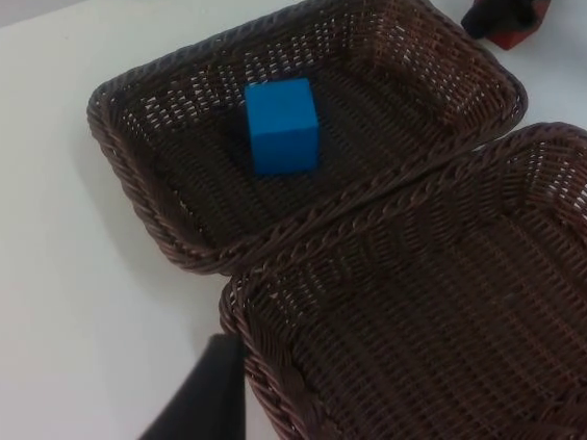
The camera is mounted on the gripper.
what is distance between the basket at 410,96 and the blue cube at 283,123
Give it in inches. 5.6 inches
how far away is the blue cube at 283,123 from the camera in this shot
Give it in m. 0.461 meters
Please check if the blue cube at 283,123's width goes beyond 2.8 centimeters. yes
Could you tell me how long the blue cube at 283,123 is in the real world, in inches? 2.8 inches
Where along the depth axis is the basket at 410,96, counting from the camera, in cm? 54.5 centimeters
